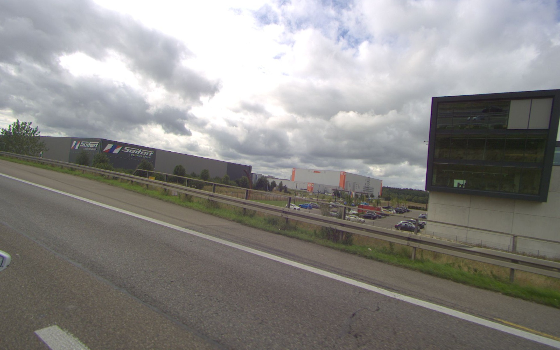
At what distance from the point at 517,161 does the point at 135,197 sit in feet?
183

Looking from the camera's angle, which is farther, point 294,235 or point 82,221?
point 294,235

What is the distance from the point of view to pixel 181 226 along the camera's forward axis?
25.5ft

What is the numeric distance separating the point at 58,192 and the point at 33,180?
4.58 metres

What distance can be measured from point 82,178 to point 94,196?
10.2m

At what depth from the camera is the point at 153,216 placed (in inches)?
338

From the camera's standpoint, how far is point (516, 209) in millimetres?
48765

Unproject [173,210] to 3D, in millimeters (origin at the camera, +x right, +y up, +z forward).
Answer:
(-3934, -971, 10515)

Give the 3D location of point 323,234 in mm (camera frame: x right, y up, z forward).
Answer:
(1303, -1565, 9004)

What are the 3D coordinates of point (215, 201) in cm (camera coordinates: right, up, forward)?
(-277, -77, 1211)

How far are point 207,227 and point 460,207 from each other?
5740cm

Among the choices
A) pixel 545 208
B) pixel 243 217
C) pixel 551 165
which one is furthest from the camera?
pixel 545 208

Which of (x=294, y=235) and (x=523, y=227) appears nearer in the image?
(x=294, y=235)

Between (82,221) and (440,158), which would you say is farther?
(440,158)

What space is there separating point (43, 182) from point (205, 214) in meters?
8.93

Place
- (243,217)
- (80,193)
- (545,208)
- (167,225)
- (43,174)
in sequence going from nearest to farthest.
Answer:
(167,225)
(243,217)
(80,193)
(43,174)
(545,208)

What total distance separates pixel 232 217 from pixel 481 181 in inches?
3004

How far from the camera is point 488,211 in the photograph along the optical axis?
5087 cm

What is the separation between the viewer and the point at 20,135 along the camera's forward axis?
161 ft

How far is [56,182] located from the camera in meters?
14.1

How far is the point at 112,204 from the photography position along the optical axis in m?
9.89

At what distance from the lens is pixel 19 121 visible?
4748 cm

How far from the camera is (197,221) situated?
8.77 metres
